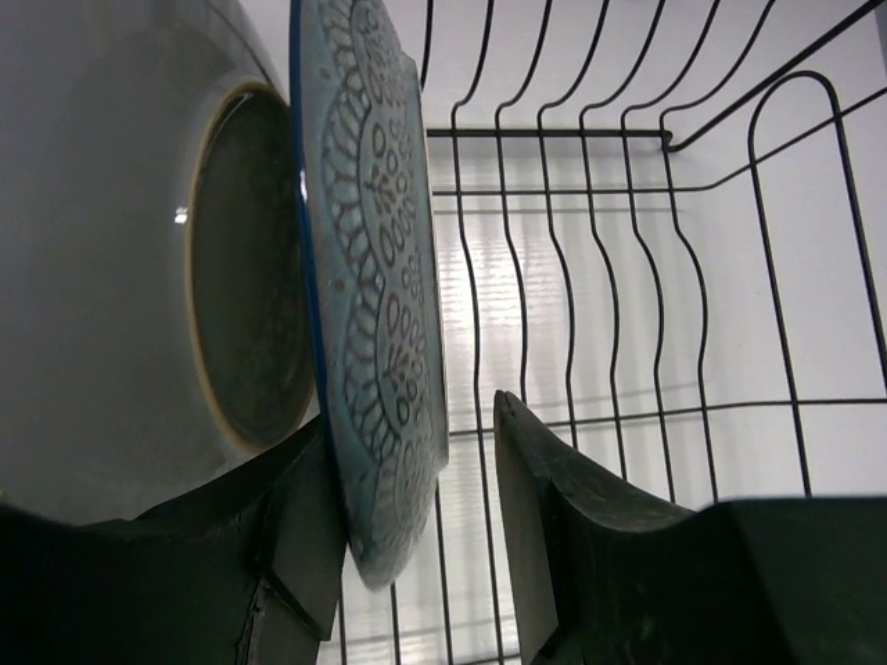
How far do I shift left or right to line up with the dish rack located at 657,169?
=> 14 centimeters to the right
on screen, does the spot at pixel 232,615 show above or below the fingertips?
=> below
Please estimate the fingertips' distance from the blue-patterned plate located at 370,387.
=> roughly 5 centimeters
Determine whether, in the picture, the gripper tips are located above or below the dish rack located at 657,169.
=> below
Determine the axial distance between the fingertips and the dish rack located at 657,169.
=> roughly 22 centimeters
